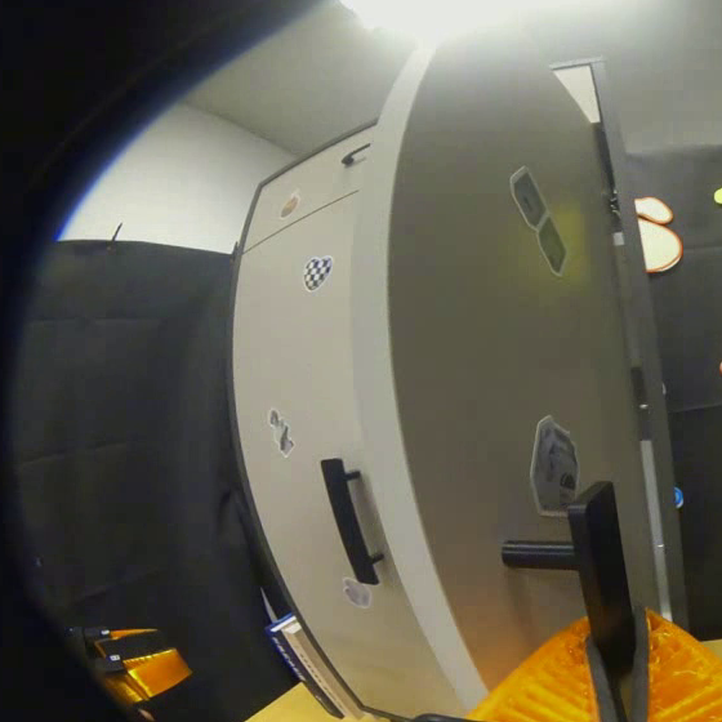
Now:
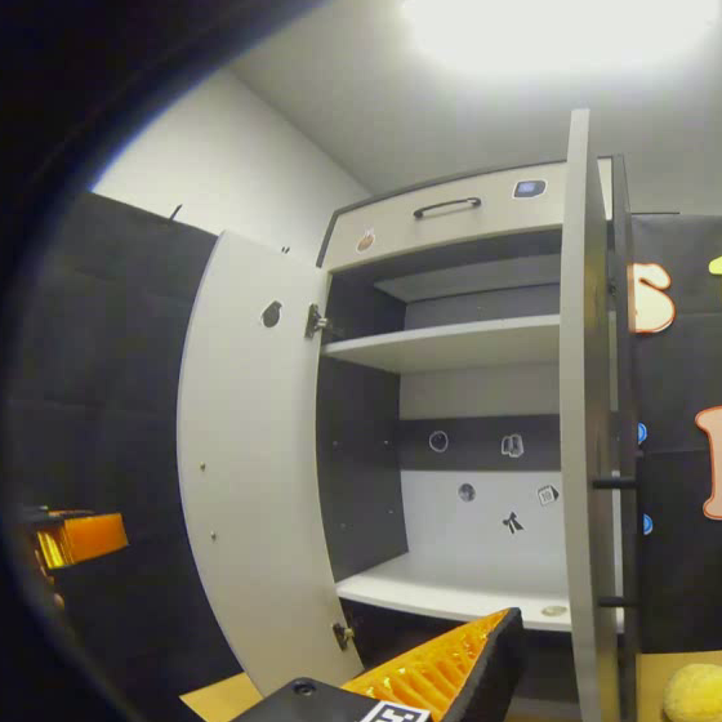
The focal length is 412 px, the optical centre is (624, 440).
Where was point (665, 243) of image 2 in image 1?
[661, 175]
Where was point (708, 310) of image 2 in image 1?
[720, 243]
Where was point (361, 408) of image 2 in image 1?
hidden
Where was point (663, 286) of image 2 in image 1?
[665, 221]
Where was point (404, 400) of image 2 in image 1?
hidden
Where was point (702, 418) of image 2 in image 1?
out of view
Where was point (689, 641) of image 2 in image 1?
out of view
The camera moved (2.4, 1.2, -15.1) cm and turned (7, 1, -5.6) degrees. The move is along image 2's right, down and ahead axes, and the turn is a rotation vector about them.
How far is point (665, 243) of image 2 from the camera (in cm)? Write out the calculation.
Same point in image 1: (661, 175)
Lens distortion: too large to triangulate
Depth ≈ 104.4 cm
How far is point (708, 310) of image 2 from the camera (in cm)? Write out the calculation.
Same point in image 1: (720, 243)
Lens distortion: too large to triangulate
Depth ≈ 102.1 cm
